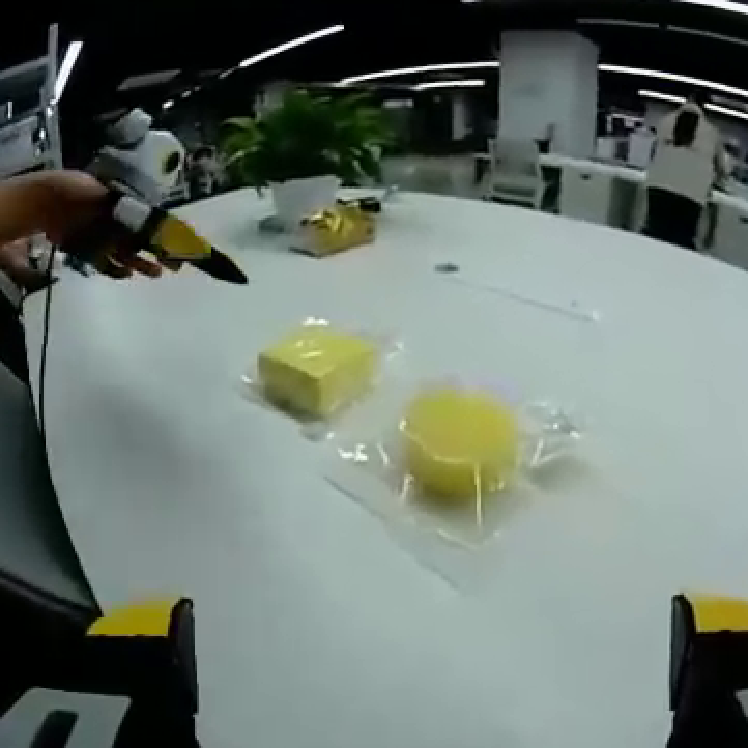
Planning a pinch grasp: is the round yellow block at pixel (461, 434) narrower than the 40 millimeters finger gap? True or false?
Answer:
False
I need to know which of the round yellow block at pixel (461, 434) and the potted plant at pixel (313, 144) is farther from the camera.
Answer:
potted plant
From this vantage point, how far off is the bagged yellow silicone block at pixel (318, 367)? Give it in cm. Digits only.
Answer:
34.5
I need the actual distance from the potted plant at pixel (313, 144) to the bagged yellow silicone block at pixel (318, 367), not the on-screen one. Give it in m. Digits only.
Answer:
0.654
